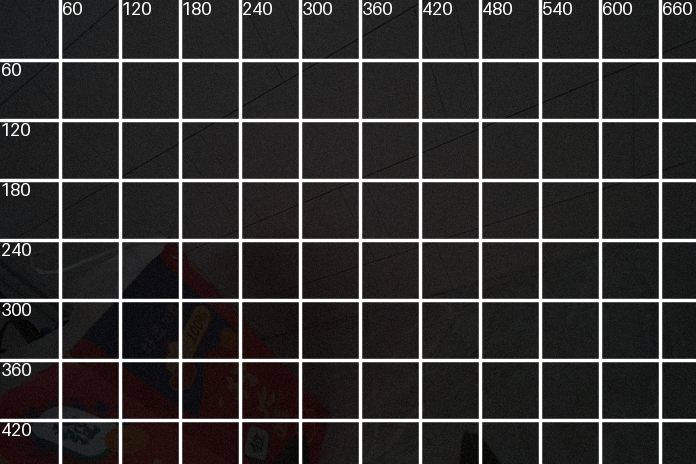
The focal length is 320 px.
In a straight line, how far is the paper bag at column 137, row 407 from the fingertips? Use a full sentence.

The straight-line distance between the gripper tips and the paper bag at column 137, row 407 is 8.4 inches.

